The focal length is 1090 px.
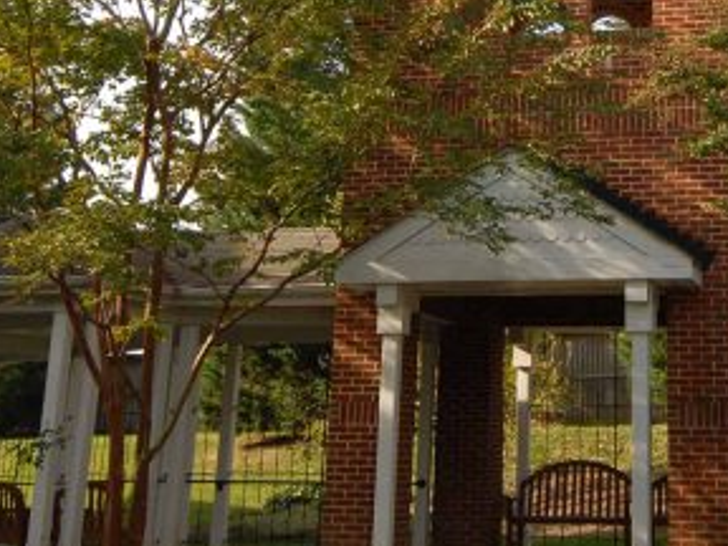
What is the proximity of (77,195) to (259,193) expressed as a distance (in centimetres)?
156

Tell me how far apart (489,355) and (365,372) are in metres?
3.43

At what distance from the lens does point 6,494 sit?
542 inches

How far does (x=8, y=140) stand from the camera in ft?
32.2

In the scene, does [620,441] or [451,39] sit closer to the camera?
[451,39]

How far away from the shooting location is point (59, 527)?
13051 millimetres

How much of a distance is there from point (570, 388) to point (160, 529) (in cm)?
1434

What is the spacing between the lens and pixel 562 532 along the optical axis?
17642 mm

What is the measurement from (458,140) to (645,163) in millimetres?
1987

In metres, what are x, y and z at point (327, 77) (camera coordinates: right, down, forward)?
(-0.32, -1.80, 10.14)

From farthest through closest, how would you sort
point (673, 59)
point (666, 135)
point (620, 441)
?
1. point (620, 441)
2. point (666, 135)
3. point (673, 59)

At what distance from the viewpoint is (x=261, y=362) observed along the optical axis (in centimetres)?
2820

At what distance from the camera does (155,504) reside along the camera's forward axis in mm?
13542

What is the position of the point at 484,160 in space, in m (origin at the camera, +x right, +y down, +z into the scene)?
(1.15, -1.08, 10.37)

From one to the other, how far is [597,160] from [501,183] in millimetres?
1430

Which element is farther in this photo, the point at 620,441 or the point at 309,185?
the point at 620,441

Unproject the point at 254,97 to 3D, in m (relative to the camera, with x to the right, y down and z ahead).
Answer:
(-1.00, -1.66, 10.50)

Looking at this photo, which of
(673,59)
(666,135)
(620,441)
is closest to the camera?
(673,59)

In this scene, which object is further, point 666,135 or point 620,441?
point 620,441

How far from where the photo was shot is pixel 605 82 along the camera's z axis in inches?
415

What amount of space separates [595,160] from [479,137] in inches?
52.0

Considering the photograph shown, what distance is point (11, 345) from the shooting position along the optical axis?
1817 centimetres

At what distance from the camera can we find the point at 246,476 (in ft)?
84.1
